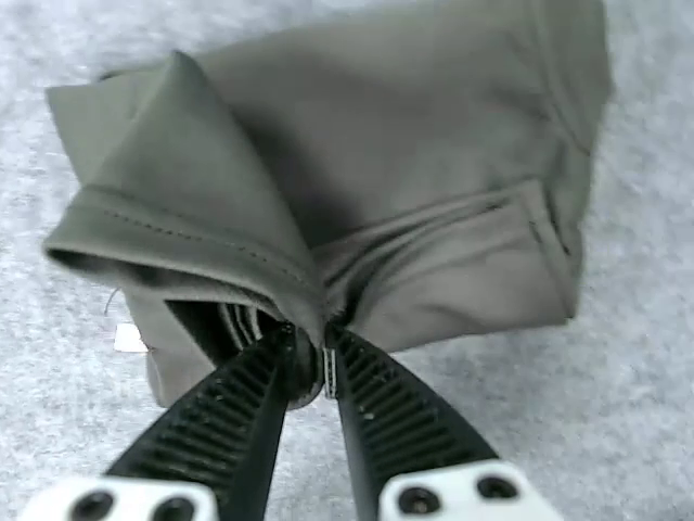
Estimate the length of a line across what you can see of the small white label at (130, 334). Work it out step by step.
True size ≈ 1.5 cm
Endpoints: (130, 322), (130, 352)
Size in the image = 352 − 322 = 30 px
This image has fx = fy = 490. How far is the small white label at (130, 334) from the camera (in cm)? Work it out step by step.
Depth = focal length × true size / size in the image = 490 × 1.5 / 30 = 24.5 cm
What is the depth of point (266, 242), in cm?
13.9
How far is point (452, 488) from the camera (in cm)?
7.2
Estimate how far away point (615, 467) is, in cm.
27.5
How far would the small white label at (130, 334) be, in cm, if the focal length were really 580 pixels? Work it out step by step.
Depth = focal length × true size / size in the image = 580 × 1.5 / 30 = 29.0 cm
